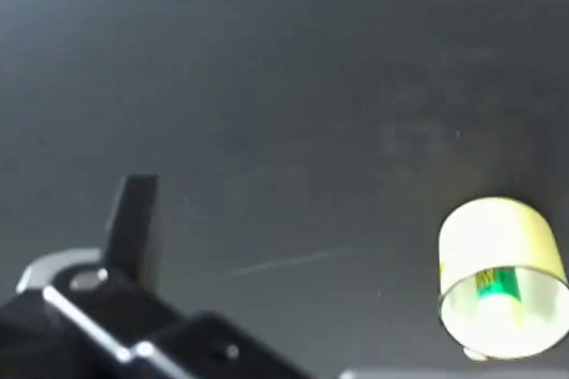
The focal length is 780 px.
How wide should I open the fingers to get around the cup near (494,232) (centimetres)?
Best guess: 8 centimetres.
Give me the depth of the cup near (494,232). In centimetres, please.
Close to 58 centimetres.
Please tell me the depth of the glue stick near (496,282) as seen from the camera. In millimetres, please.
The depth is 554 millimetres.
